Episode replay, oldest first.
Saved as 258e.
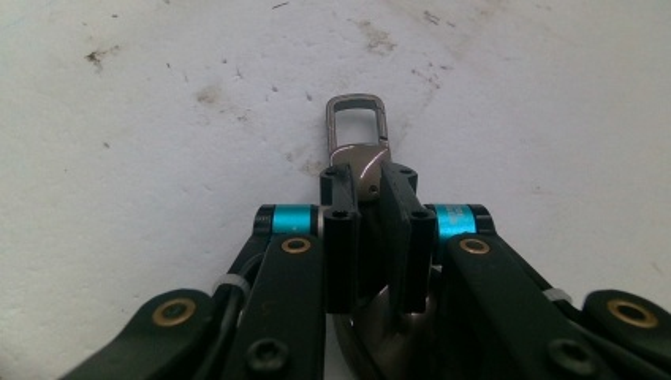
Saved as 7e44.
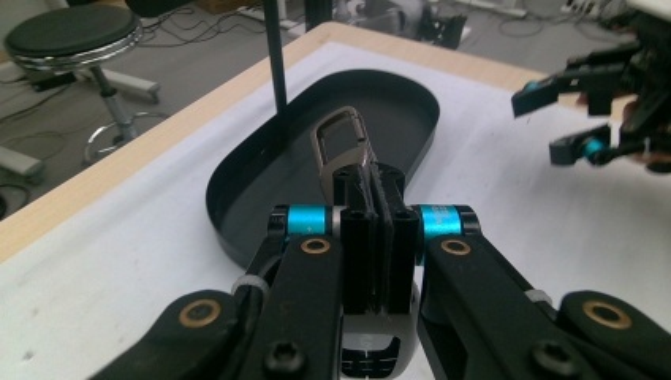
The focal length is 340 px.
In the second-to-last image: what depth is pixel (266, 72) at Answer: 14.1 cm
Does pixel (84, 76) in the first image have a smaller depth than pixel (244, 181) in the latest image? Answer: Yes
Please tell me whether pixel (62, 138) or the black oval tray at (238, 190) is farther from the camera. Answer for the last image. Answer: Pixel (62, 138)
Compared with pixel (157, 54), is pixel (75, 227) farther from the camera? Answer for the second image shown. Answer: No
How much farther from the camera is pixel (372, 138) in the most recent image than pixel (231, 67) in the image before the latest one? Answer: 24.9 cm
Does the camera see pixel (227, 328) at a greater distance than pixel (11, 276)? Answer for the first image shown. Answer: No
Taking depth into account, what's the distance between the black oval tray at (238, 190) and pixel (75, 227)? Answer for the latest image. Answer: 14.3 cm
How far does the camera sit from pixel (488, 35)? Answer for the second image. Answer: 203.2 cm
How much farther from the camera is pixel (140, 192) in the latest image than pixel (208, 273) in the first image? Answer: 22.2 cm
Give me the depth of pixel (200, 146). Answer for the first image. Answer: 12.4 cm
